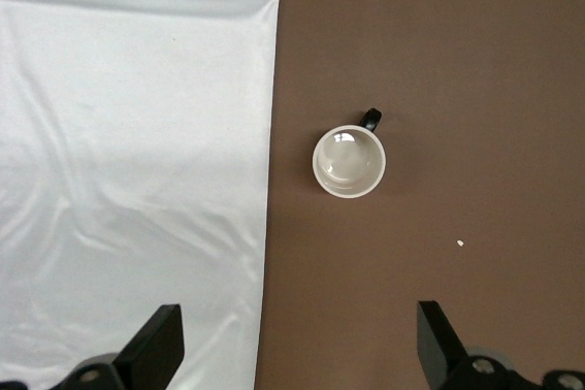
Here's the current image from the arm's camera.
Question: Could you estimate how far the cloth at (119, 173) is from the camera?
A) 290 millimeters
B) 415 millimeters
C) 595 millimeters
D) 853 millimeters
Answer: C)

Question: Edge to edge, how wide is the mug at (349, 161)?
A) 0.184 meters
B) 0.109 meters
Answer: B)

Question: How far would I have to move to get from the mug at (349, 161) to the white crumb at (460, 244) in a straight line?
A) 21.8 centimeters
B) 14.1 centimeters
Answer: A)

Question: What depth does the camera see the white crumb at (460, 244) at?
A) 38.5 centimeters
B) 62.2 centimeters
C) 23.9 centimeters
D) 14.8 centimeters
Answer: B)

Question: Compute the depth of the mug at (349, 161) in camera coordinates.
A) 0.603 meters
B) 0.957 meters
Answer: A)

